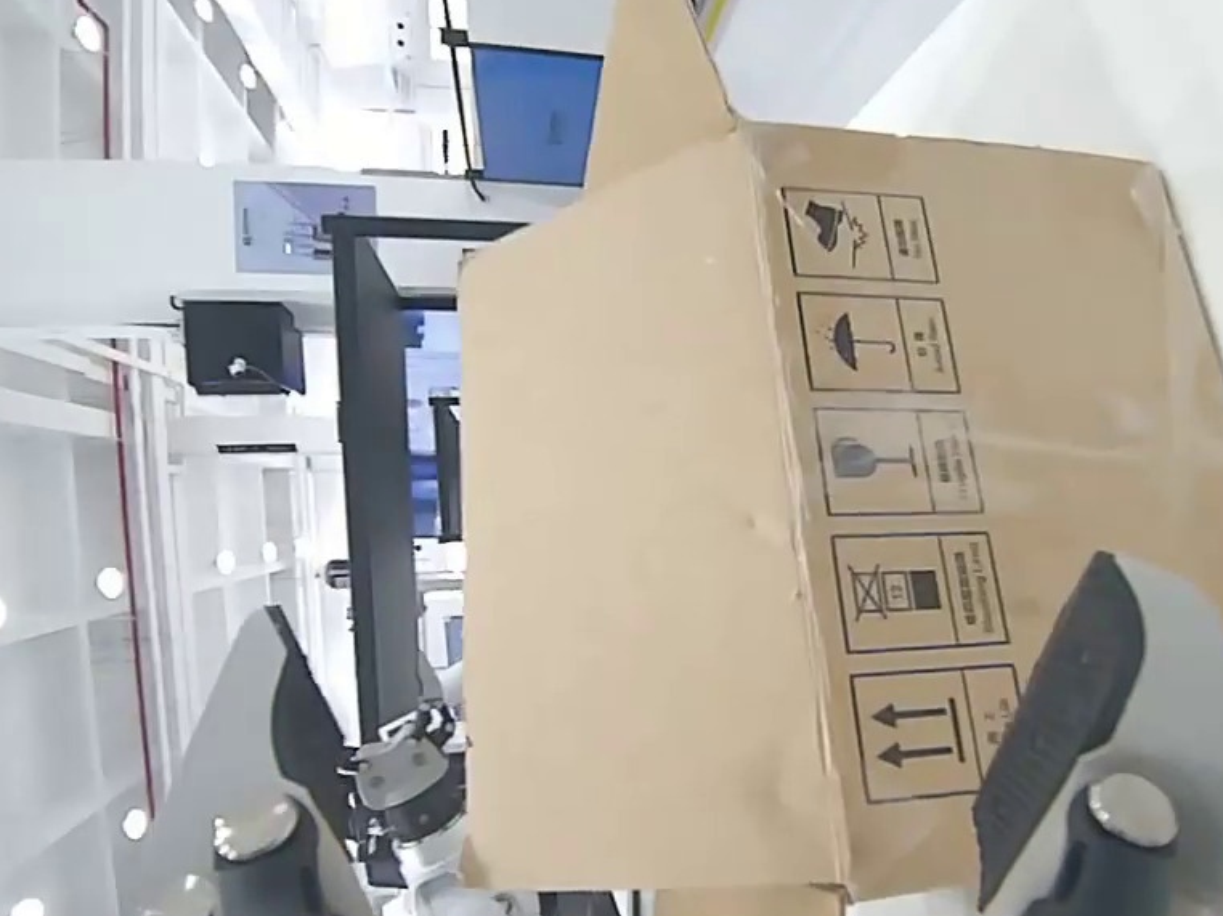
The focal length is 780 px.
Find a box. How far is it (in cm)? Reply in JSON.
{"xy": [806, 414], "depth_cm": 22.6}
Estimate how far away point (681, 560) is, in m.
0.23
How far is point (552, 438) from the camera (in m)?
0.26
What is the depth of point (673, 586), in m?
0.23
